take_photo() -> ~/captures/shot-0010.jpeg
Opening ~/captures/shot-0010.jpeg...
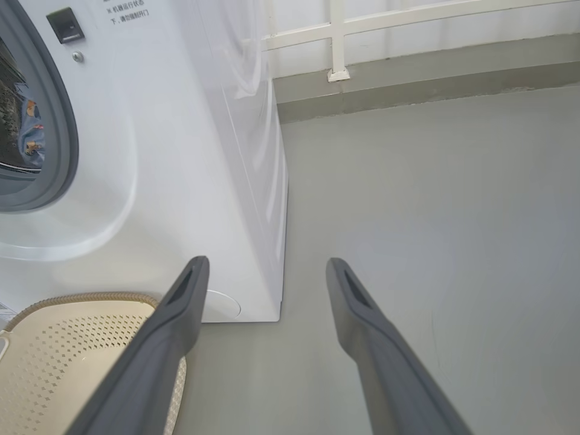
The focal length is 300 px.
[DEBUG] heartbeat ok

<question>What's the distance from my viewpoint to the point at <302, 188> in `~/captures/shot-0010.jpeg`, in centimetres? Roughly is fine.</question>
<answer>Roughly 75 centimetres.</answer>
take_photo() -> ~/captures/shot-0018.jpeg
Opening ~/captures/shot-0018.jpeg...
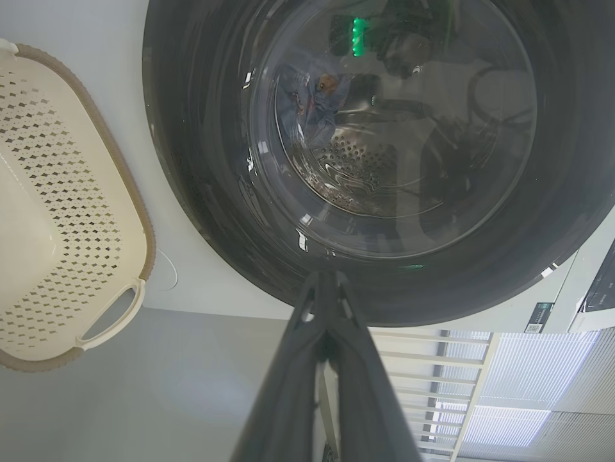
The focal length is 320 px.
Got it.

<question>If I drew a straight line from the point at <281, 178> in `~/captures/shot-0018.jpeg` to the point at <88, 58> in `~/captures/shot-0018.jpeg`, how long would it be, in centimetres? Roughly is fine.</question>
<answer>Roughly 24 centimetres.</answer>
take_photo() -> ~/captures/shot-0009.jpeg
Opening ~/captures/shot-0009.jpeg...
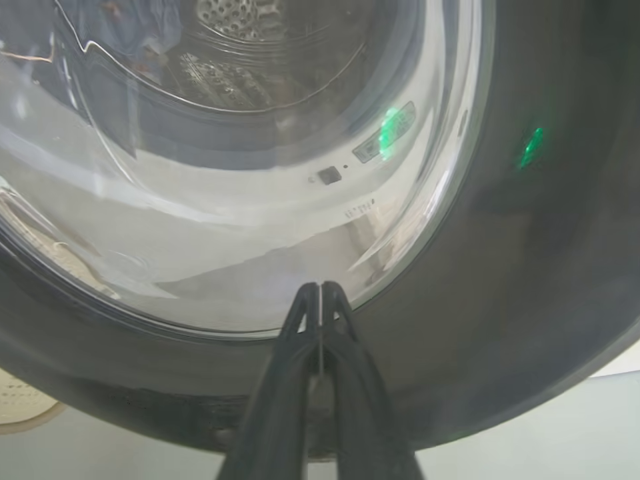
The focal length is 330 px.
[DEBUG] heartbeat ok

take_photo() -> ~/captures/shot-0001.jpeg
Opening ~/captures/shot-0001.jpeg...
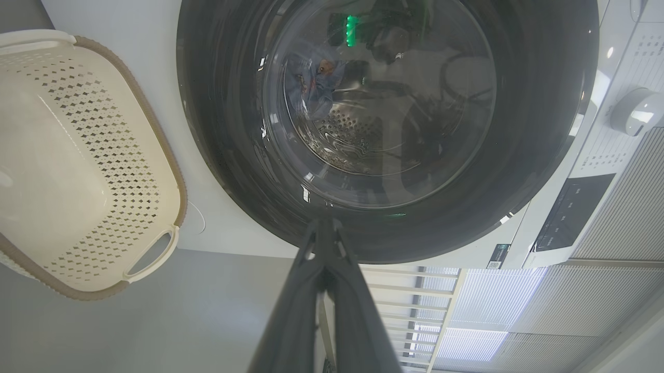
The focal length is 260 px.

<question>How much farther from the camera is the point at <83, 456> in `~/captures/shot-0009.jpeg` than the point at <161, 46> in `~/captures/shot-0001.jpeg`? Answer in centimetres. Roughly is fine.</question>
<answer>13 centimetres.</answer>
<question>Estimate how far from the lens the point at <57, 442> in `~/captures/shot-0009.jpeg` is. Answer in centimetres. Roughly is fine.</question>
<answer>Roughly 43 centimetres.</answer>
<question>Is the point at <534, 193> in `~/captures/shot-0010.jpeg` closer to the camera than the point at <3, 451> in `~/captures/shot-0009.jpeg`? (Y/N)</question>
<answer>N.</answer>
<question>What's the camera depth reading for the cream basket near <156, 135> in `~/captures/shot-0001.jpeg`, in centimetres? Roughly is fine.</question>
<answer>Roughly 38 centimetres.</answer>
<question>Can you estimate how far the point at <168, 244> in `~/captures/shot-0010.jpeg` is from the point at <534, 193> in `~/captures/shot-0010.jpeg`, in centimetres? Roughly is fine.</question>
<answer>Roughly 69 centimetres.</answer>
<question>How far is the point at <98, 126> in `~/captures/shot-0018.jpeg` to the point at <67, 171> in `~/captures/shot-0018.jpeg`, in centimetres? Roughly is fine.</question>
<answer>Roughly 8 centimetres.</answer>
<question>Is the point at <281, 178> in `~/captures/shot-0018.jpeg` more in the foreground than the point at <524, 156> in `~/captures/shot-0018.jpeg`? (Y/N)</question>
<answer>N.</answer>
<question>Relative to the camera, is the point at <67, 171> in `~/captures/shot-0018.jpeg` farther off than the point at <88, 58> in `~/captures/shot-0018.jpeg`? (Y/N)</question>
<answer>Y.</answer>
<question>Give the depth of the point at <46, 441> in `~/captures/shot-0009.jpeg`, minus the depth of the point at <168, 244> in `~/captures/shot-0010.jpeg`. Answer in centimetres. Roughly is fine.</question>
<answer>8 centimetres.</answer>
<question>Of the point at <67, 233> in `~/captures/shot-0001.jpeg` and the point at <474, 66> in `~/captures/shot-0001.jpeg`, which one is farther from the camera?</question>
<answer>The point at <67, 233> in `~/captures/shot-0001.jpeg`.</answer>
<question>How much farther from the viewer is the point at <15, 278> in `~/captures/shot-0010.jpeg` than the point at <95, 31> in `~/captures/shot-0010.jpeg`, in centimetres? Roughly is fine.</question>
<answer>Roughly 21 centimetres.</answer>
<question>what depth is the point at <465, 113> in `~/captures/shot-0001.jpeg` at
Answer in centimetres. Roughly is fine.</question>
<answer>Roughly 31 centimetres.</answer>
